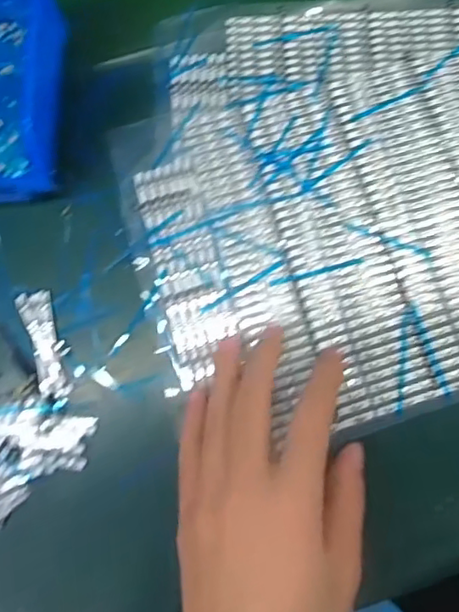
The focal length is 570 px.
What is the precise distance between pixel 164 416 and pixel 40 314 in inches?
3.83

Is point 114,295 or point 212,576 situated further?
point 114,295

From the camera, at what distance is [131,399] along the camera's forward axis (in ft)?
1.208

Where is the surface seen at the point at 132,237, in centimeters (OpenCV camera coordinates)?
(-6.1, -4.8, 37.1)

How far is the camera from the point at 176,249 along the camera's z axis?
1.203 feet

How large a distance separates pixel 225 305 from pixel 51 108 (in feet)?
0.573

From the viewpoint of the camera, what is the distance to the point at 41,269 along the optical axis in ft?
1.216

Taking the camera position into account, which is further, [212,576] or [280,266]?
[280,266]

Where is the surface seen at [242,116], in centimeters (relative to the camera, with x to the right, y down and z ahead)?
(0.9, -13.0, 36.9)

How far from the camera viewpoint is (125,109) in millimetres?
374

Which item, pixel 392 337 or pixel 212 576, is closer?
pixel 212 576

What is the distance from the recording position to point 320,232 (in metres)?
0.361

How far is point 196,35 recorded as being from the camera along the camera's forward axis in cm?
37.4

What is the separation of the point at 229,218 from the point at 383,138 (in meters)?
0.117

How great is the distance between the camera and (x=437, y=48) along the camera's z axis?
0.367 metres

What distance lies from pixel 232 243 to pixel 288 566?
175 mm

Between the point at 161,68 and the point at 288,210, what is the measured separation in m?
0.134

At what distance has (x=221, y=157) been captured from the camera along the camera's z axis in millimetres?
368

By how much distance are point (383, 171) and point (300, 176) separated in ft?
0.183

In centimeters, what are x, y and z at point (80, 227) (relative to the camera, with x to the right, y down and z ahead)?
(-9.5, -5.4, 37.3)

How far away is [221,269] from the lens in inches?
14.38
